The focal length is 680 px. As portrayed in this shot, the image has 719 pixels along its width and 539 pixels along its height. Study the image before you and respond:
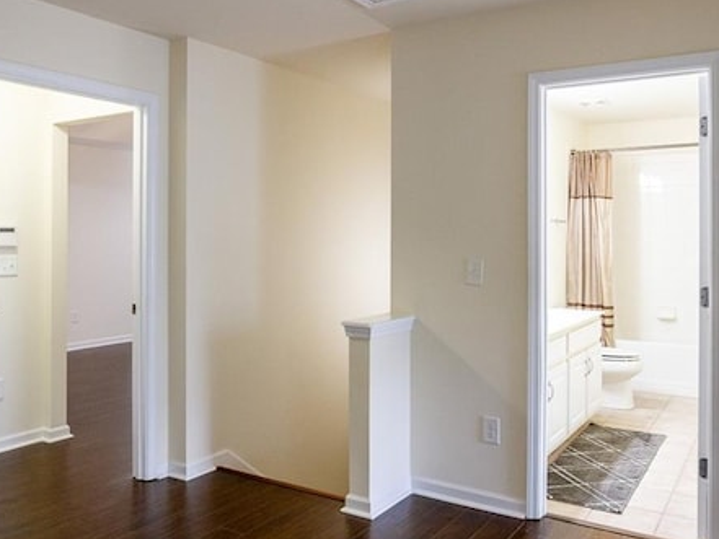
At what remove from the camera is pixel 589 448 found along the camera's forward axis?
458cm

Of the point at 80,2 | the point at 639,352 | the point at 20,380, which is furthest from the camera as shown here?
the point at 639,352

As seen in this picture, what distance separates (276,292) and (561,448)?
214cm

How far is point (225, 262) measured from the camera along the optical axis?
13.5 feet

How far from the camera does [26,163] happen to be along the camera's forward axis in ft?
14.8

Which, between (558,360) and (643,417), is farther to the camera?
(643,417)

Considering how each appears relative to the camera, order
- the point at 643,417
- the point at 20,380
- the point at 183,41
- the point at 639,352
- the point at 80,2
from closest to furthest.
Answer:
the point at 80,2
the point at 183,41
the point at 20,380
the point at 643,417
the point at 639,352

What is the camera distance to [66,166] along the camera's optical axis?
15.4 ft

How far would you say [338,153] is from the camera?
5.20 m

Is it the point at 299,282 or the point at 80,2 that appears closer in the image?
the point at 80,2

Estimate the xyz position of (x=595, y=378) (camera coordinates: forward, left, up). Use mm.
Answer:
(5152, -1759, -813)

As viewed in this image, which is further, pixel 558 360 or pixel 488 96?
pixel 558 360

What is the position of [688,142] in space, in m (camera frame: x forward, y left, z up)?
(6.03, -2.87, 1.11)

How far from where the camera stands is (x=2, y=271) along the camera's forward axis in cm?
441

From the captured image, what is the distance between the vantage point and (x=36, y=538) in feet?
10.0

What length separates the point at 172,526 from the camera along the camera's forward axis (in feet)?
10.5

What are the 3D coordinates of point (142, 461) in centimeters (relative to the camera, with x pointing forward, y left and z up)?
(378, 120, -107)

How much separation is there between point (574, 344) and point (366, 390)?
75.4 inches

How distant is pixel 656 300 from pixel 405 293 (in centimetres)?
368

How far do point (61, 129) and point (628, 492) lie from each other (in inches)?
165

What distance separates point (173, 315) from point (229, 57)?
158 centimetres

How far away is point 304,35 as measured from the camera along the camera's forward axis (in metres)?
3.77

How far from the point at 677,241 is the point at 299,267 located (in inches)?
143
